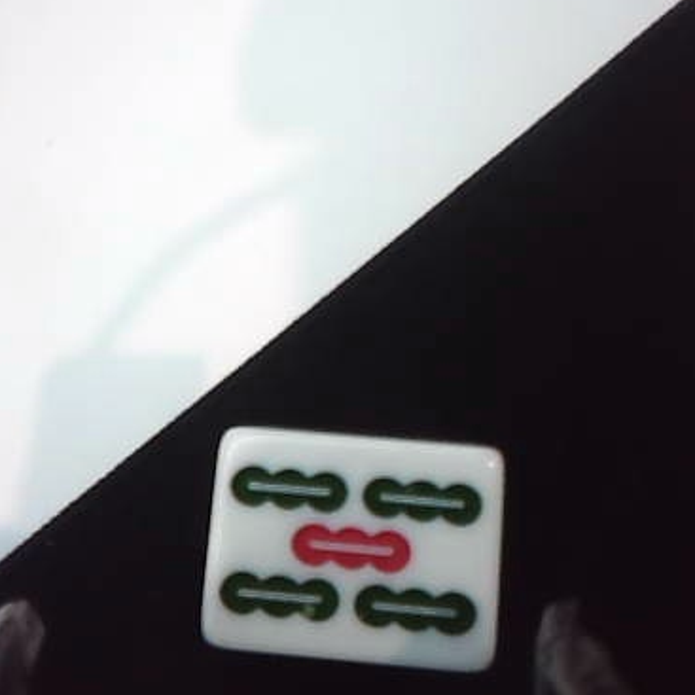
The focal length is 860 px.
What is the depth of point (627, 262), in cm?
15.2
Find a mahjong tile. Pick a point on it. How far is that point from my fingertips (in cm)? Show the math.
Where the fingertips would meet: at (276, 649), depth ≈ 9.5 cm
Mahjong tile: at (355, 550), depth ≈ 12.8 cm
Ahead = object depth - fingertip depth = 12.8 - 9.5 = 3.3 cm
Right of the fingertips ≈ 0.8 cm
Down from the fingertips ≈ -0.1 cm
Total distance = √(ahead² + right² + down²) = √(3.3² + 0.8² + (-0.1)²) = 3.4 cm
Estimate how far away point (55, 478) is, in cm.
15.4
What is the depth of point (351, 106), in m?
0.16
